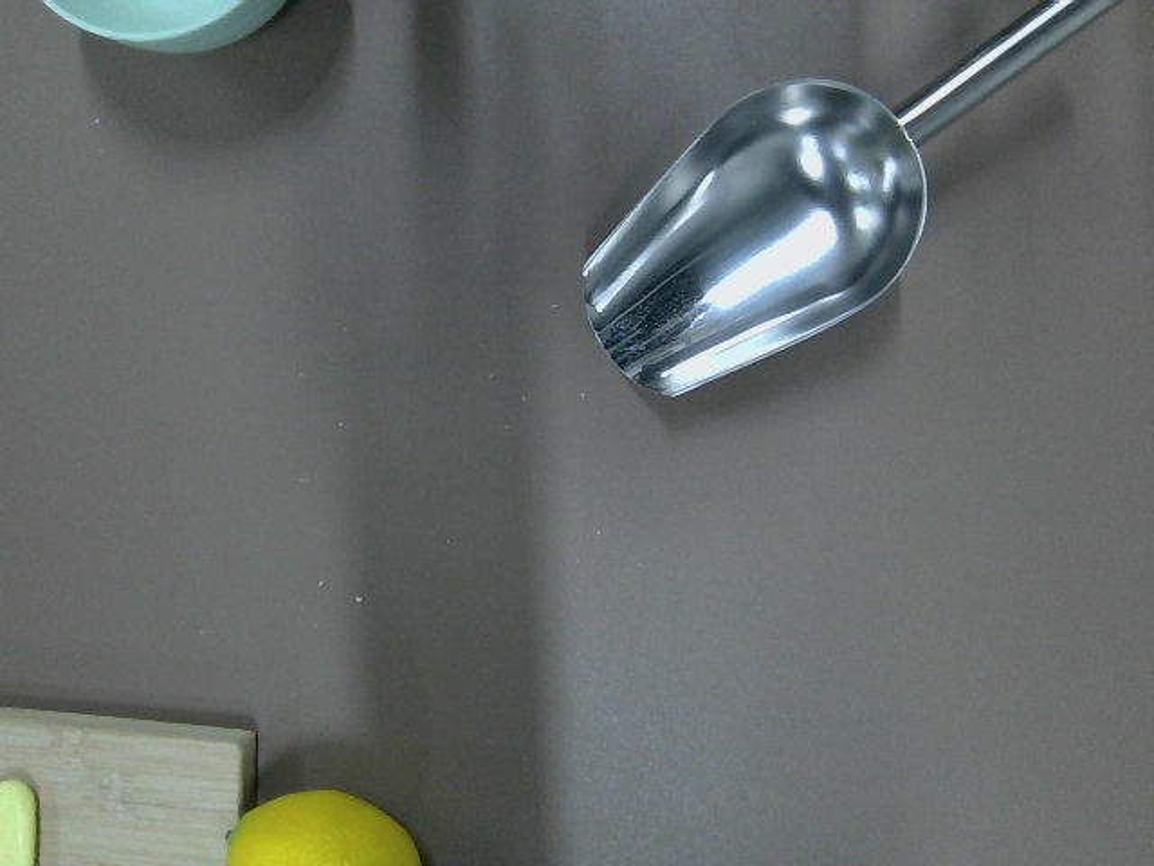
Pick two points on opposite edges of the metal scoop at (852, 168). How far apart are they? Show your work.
Real span ~ 8.4 cm
Endpoints: (771, 88), (921, 237)
Apparent span = sqrt((921 - 771)**2 + (237 - 88)**2) = 211 px
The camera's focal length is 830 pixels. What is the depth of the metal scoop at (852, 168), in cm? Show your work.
Depth = focal length * real span / apparent span = 830 * 8.4 / 211 = 33.0 cm
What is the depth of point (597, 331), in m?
0.372
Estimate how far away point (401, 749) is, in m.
0.394
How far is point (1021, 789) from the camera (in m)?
0.369
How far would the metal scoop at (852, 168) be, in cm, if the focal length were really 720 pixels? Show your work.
Depth = focal length * real span / apparent span = 720 * 8.4 / 211 = 28.7 cm
